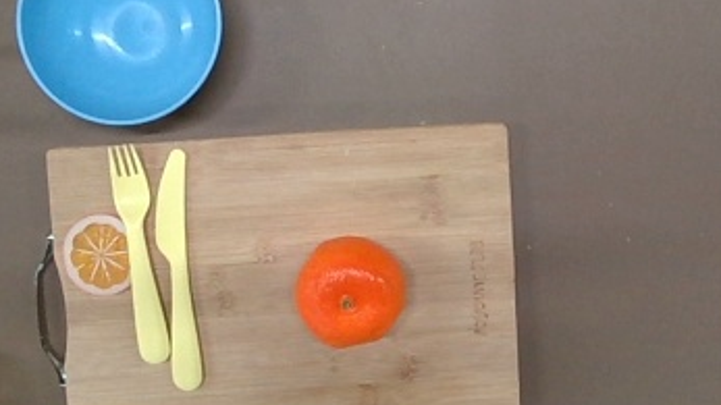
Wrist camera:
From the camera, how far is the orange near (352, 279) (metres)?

0.520 metres.

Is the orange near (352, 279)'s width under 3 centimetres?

No.

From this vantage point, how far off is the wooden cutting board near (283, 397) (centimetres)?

58.2 centimetres.

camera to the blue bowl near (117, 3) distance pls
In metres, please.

0.558 metres.

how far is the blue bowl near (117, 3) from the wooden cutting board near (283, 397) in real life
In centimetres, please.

30.4 centimetres.

